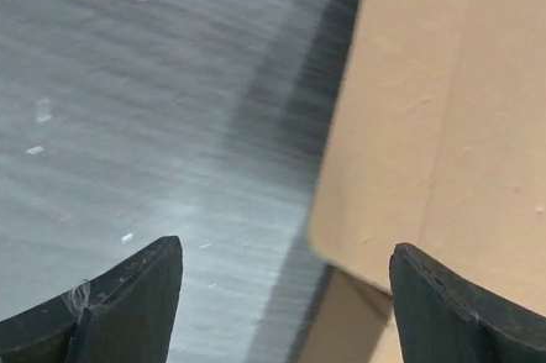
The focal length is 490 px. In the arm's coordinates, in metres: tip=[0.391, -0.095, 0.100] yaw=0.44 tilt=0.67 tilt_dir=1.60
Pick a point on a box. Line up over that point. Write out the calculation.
Box: pixel (505, 136)
Going straight down, the gripper lands at: (227, 174)
Offset right in the picture ≈ 0.127 m
Offset up in the picture ≈ 0.020 m
Picture right, in the arm's axes = (cos(yaw), sin(yaw)) = (cos(0.44), sin(0.44)) = (0.905, 0.426)
Picture up, in the arm's axes = (-sin(yaw), cos(yaw)) = (-0.426, 0.905)
Move = offset right · picture right + offset up · picture up = 0.127 · (0.905, 0.426) + 0.020 · (-0.426, 0.905) = (0.106, 0.072) m
Target = tip + move = (0.391, -0.095) + (0.106, 0.072) = (0.497, -0.023) m
Distance to move = √(0.106² + 0.072²) = 0.128 m
Lined up before moving (within 0.02 m)? 0.128 ≥ 0.02, so no
